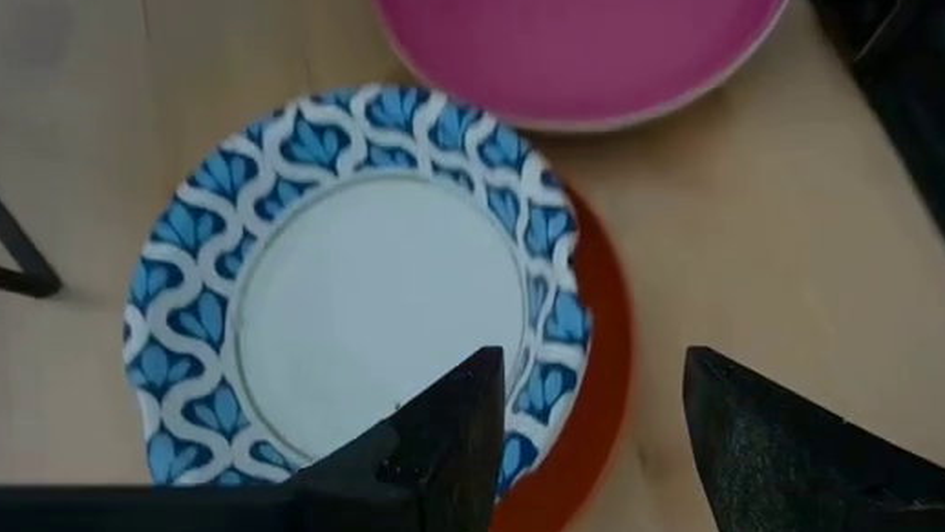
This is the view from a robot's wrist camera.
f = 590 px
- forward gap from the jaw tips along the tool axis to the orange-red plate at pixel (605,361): 4.5 inches
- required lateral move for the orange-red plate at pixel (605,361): right
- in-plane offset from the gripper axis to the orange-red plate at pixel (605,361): 0.5 inches right; 2.2 inches down
